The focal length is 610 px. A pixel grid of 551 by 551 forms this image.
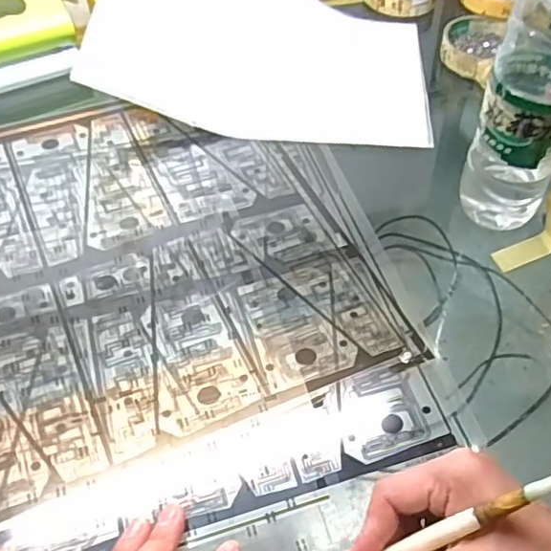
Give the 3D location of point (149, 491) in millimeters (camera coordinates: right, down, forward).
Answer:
(-69, 120, 339)

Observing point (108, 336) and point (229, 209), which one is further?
point (229, 209)

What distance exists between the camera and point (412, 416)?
363 millimetres

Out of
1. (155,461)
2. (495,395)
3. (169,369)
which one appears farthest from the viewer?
(495,395)

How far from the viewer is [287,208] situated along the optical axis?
1.625 ft

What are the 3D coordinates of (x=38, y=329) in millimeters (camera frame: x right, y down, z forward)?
(-152, 38, 420)

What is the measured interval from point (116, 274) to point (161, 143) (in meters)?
0.153

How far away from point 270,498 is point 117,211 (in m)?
0.264

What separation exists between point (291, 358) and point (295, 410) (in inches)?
1.56

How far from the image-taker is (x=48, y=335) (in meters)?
0.417

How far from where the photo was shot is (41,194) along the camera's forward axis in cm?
51.3

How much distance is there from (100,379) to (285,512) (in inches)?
5.69

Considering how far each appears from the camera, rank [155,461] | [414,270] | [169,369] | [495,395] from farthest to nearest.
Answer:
[414,270] > [495,395] > [169,369] > [155,461]

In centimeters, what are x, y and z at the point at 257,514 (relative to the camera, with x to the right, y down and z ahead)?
(-0.9, 13.1, 32.7)

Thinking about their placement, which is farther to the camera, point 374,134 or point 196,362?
point 374,134

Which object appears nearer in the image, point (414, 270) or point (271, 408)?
point (271, 408)

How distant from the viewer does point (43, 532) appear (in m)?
0.328

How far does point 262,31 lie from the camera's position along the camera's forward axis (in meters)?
0.635

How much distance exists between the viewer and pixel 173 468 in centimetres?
34.6

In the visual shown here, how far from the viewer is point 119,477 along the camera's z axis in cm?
34.5

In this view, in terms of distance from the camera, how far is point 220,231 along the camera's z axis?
0.478 metres

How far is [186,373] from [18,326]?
0.389 ft

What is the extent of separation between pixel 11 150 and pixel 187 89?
15.4 cm
